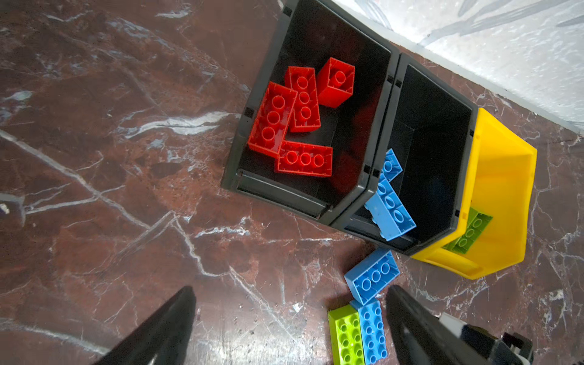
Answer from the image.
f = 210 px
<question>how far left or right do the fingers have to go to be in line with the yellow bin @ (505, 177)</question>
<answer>It comes to 0.289 meters right.</answer>
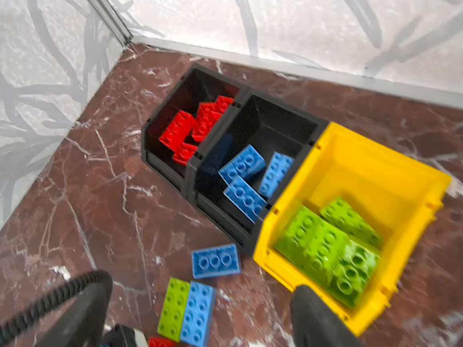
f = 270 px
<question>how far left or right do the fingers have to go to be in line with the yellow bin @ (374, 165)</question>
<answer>It comes to 0.206 meters right.</answer>
